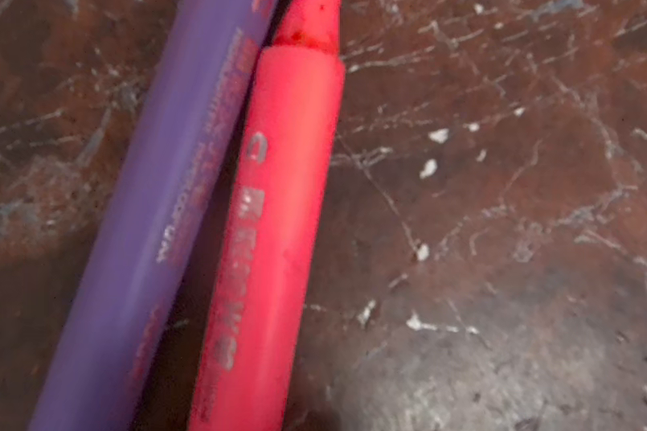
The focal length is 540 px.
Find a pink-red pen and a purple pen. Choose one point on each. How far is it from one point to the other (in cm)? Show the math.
Pink-red pen: pixel (260, 244), depth ≈ 8.3 cm
Purple pen: pixel (185, 167), depth ≈ 8.6 cm
Offset across the image ≈ 1.6 cm
Depth offset = 8.6 - 8.3 = 0.3 cm
Total distance = √(offset across the image² + depth offset²) = √(1.6² + 0.3²) = 1.6 cm
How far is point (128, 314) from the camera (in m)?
0.086
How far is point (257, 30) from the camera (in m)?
0.089
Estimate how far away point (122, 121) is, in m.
0.098
